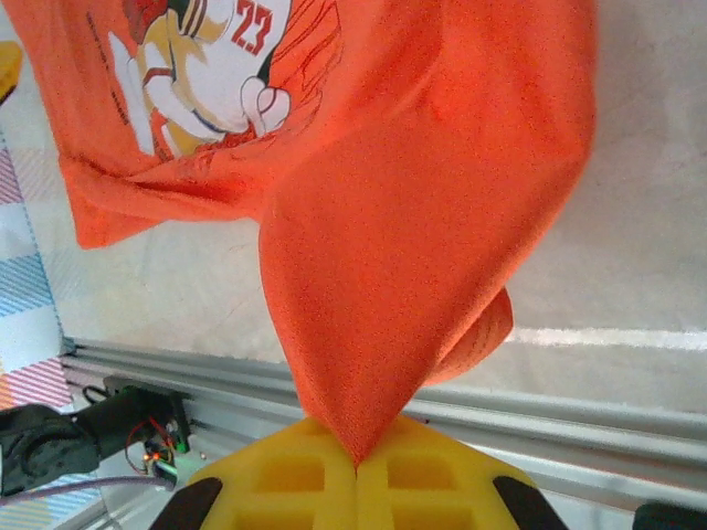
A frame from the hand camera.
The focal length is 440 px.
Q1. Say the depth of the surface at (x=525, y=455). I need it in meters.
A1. ~0.214 m

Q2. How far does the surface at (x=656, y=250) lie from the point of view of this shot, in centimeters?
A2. ~16.0 cm

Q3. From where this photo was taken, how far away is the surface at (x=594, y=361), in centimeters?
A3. ~18.3 cm

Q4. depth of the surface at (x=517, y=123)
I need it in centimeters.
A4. ~17.0 cm

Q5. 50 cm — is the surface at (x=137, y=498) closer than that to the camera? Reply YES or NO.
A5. NO

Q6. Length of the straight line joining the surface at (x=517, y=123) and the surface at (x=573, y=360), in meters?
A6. ~0.105 m

